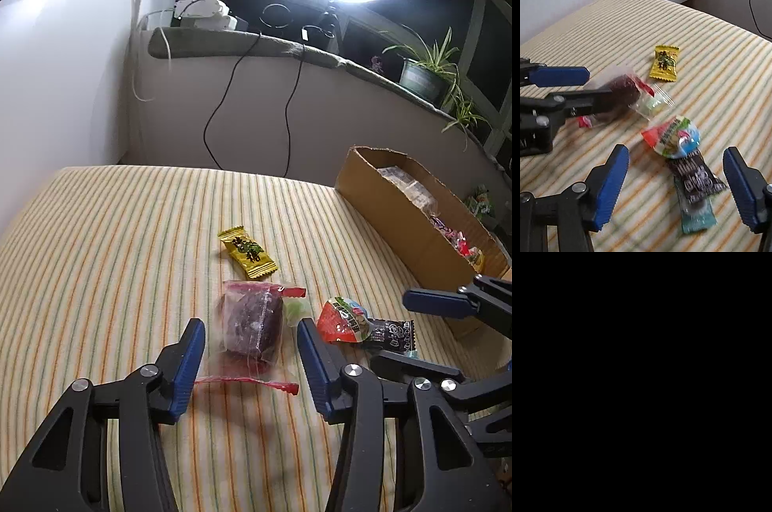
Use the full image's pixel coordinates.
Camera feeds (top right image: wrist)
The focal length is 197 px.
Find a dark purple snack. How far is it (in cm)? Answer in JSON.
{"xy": [621, 93], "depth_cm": 16.5}
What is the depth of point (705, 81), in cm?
20.1
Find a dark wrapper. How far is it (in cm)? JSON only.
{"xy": [695, 179], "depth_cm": 12.8}
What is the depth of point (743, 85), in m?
0.20
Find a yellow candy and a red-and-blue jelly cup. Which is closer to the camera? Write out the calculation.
Yellow candy: pixel (664, 63), depth ~ 20.9 cm
Red-and-blue jelly cup: pixel (675, 136), depth ~ 14.5 cm
Comparison: 14.5 < 20.9
Closer to the camera: red-and-blue jelly cup
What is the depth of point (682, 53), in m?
0.23
